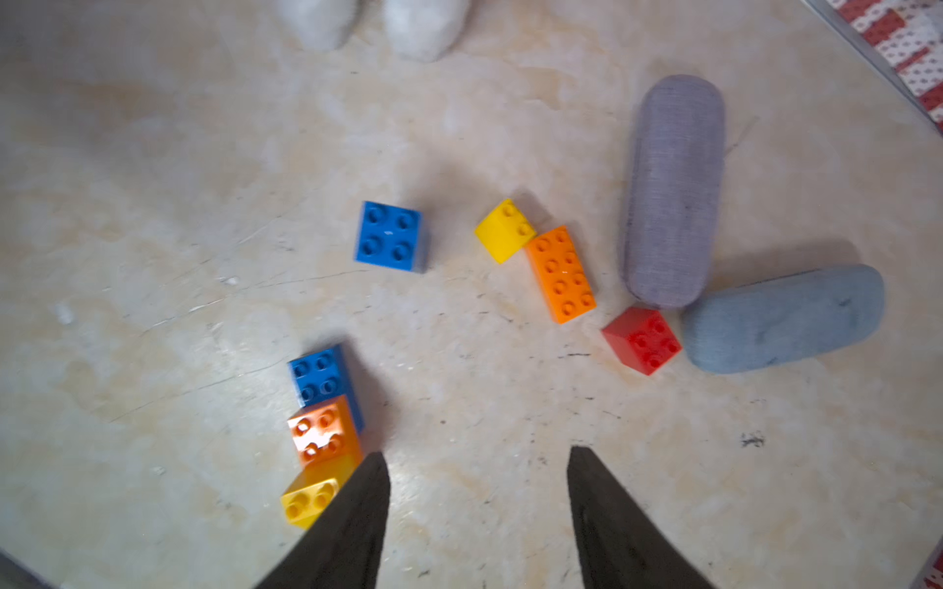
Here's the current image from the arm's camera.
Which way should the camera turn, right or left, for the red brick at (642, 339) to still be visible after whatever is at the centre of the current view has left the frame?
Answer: Right
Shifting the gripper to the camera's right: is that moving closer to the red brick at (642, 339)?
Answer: Yes
